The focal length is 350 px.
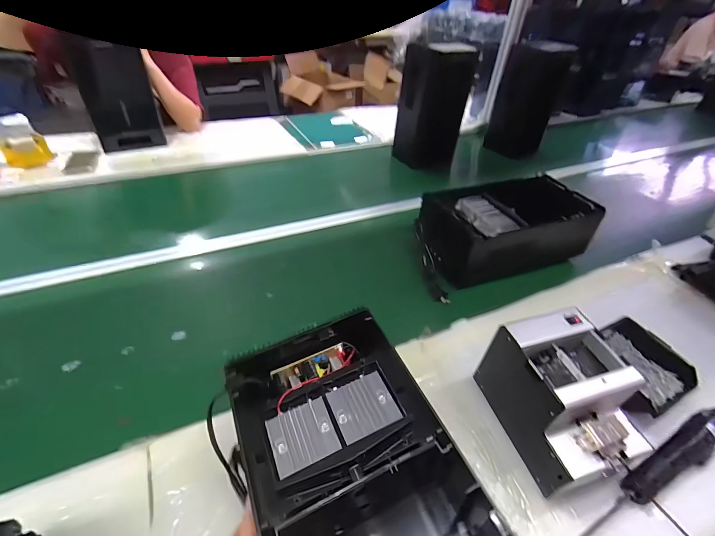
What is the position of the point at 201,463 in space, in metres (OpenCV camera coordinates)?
(-0.199, 0.250, 0.450)

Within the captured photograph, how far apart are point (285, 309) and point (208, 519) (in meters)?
0.401

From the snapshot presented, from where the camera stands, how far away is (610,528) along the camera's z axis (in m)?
0.429

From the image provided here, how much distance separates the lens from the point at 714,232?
87.2 cm

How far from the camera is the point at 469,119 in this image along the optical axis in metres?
1.602

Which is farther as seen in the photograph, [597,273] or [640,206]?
[640,206]

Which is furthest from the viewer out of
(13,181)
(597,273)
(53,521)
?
(13,181)

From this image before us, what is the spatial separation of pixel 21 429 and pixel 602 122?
2.697 metres

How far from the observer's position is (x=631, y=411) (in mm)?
508

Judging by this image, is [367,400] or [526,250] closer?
[367,400]

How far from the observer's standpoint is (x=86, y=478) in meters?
0.437

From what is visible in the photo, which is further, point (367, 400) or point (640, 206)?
point (640, 206)

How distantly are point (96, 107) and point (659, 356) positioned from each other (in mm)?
1501

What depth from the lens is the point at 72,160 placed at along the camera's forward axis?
1089mm

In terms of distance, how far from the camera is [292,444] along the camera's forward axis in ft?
1.211

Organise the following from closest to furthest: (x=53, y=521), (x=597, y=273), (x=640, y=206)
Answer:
(x=53, y=521) < (x=597, y=273) < (x=640, y=206)

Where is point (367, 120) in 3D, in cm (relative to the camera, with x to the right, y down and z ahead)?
(4.4, -65.6, 156.1)

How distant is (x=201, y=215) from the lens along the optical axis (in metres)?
1.637

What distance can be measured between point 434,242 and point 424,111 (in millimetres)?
545

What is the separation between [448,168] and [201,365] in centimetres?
102.8

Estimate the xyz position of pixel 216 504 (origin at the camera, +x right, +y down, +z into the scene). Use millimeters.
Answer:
(-166, 280, 415)

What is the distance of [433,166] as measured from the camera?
1.221m

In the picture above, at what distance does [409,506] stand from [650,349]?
0.468m
